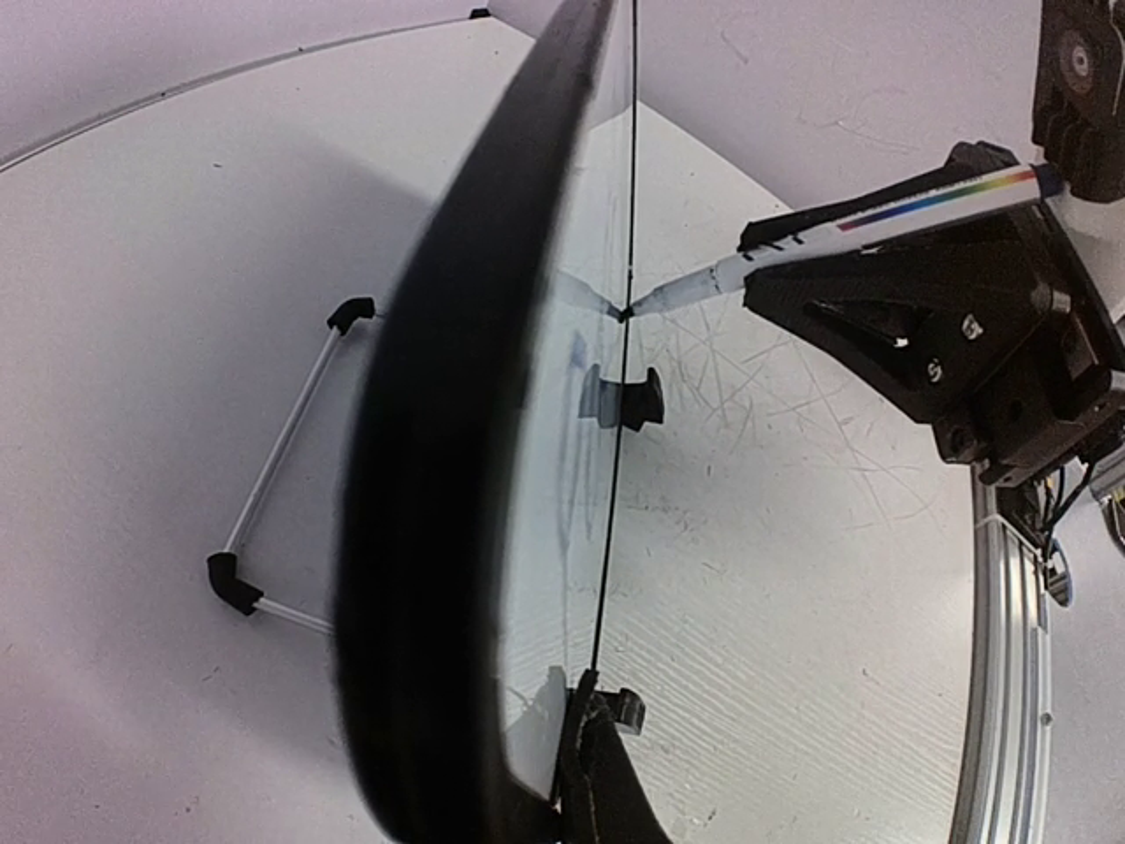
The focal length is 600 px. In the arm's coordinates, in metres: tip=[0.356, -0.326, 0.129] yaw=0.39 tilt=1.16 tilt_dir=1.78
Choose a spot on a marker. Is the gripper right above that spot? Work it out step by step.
Marker: pixel (997, 192)
Spot straight below the gripper: (416, 763)
Offset right in the image ≈ 0.090 m
Offset up in the image ≈ 0.099 m
Image right, in the arm's axes = (cos(yaw), sin(yaw)) = (cos(0.39), sin(0.39)) = (0.925, 0.380)
Image up, in the arm's axes = (-sin(yaw), cos(yaw)) = (-0.380, 0.925)
Move = offset right × image right + offset up × image up = 0.090 × (0.925, 0.380) + 0.099 × (-0.380, 0.925) = (0.046, 0.126) m
New position = tip + move = (0.356, -0.326) + (0.046, 0.126) = (0.402, -0.200) m
Length of the move = √(0.046² + 0.126²) = 0.134 m
Lined up (within 0.02 m)? 0.134 ≥ 0.02, so no
